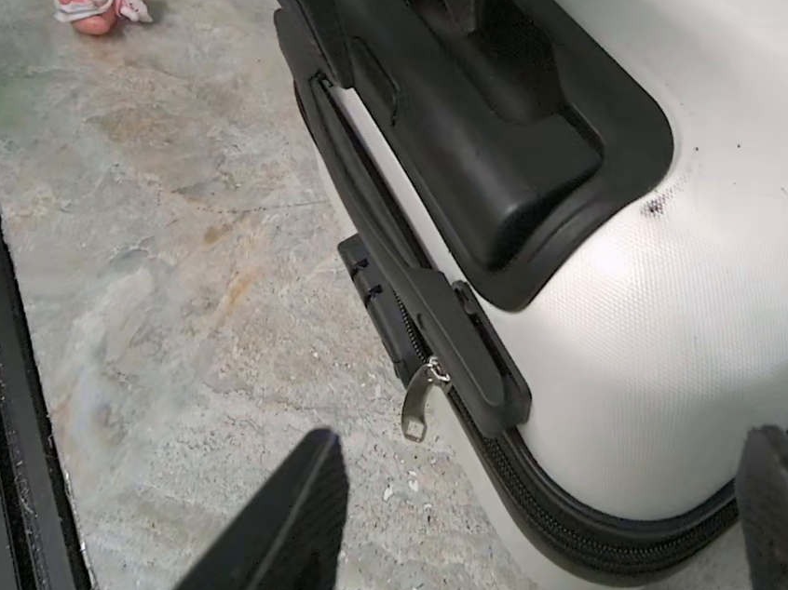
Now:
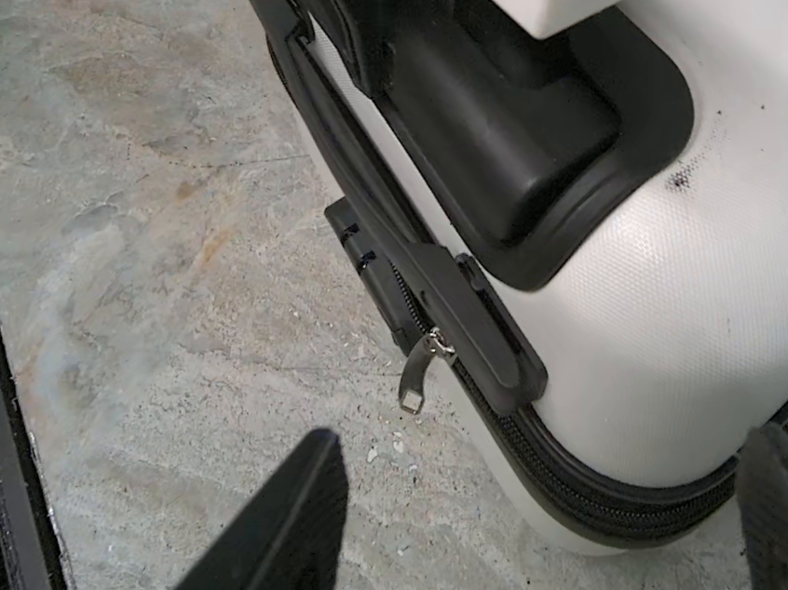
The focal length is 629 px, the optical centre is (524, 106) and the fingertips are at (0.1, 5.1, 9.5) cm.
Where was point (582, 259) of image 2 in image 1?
[563, 278]
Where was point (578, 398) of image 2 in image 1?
[564, 421]
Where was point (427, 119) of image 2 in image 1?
[420, 146]
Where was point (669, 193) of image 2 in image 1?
[644, 218]
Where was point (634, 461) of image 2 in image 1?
[623, 490]
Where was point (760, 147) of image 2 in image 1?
[733, 180]
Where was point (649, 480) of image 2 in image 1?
[640, 512]
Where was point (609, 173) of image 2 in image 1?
[589, 200]
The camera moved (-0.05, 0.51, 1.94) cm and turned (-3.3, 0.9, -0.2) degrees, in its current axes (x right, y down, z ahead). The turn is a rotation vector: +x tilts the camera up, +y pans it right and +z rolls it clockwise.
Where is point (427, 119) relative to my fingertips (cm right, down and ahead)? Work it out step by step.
Same point in image 1: (420, 146)
Lens distortion: small, but non-square pixels can throw off triangulation
Depth ≈ 20.4 cm
Right of the camera = (x - centre x) * depth / focal length = (427 - 524) * 20.4 / 629 = -3.1 cm
Down from the camera = (y - centre y) * depth / focal length = (119 - 106) * 20.4 / 629 = 0.4 cm
From the fingertips = (right, down, depth) - fingertips = (-3.1, 0.4, 20.4) - (0.1, 5.1, 9.5) = (-3.2, -4.7, 10.9) cm
Is that point where the fingertips would close? no
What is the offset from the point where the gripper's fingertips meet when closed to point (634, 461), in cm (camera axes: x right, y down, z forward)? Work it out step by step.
Same point in image 1: (623, 490)
Lens distortion: small, but non-square pixels can throw off triangulation
Depth ≈ 18.7 cm
Right of the camera ≈ 3.3 cm
Down from the camera ≈ 9.9 cm
From the fingertips = (right, down, depth) - fingertips = (3.3, 9.9, 18.7) - (0.1, 5.1, 9.5) = (3.2, 4.8, 9.2) cm
Is that point where the fingertips would close? no
